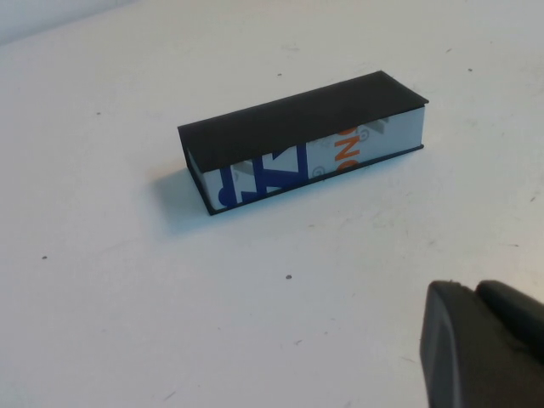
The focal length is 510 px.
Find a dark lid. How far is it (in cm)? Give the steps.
Position in the image: (223, 140)
Opposite edges: (189, 150), (408, 89)
Size in pixels = sqrt((408 - 189)^2 + (150 - 89)^2) = 227 px
True size ≈ 16.3 cm
Distance from the camera = focal length * true size / size in pixels = 510 * 16.3 / 227 = 36.6 cm
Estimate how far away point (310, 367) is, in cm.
24.8
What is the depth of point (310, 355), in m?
0.253
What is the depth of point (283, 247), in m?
0.312
